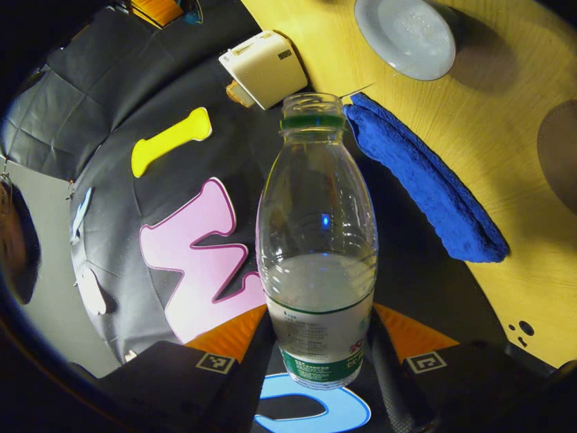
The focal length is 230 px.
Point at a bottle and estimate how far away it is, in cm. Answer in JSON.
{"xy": [316, 226], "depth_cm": 8.9}
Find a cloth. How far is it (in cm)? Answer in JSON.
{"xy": [473, 242], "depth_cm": 22.1}
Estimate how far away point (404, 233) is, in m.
0.386
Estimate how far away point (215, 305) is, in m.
0.355
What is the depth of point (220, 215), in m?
0.428
